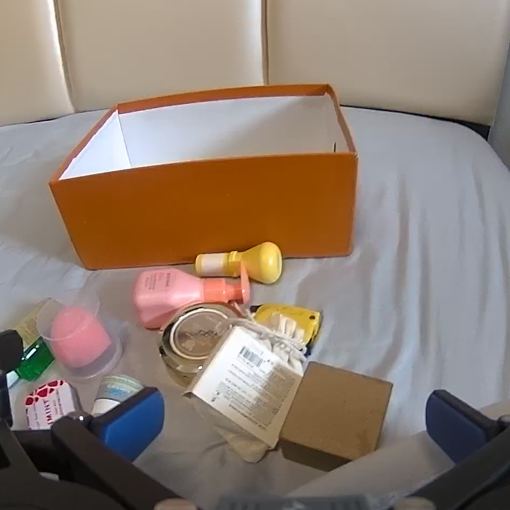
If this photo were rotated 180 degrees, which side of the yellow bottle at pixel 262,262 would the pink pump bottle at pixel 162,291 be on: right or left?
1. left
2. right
2
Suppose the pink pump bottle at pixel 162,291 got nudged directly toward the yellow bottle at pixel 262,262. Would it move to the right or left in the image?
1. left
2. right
2
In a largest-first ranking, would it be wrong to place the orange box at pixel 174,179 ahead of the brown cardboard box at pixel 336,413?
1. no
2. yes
1
